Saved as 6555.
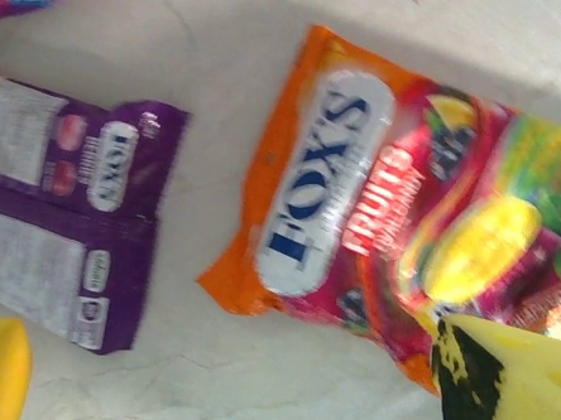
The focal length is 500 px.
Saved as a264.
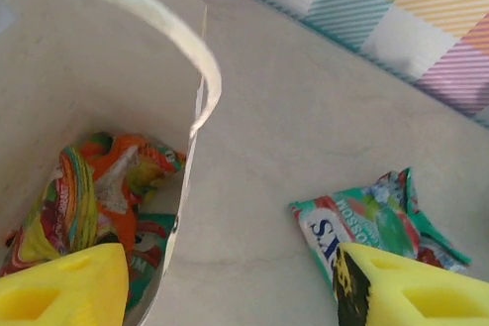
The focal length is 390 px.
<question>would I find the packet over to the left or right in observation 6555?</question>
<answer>right</answer>
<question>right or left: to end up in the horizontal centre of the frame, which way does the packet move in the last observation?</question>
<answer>right</answer>
